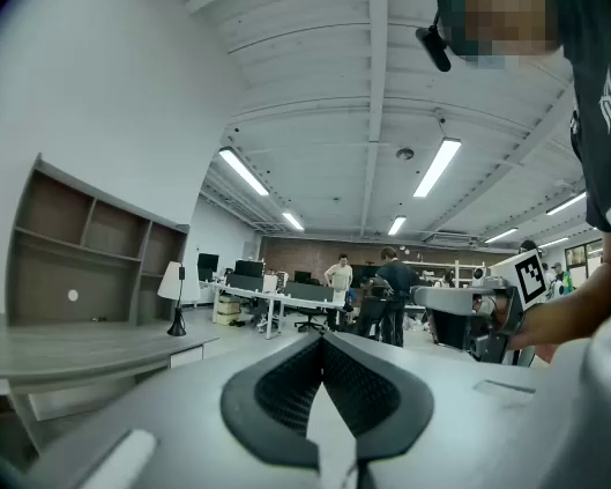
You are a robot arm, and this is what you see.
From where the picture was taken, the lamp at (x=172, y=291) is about 70 centimetres away.
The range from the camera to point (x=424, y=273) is 416 centimetres.
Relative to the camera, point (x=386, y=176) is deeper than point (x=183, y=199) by 160 centimetres.
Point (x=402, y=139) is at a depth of 185 centimetres.
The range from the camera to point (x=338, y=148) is 228 centimetres.
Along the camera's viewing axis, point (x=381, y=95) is 125 centimetres out.
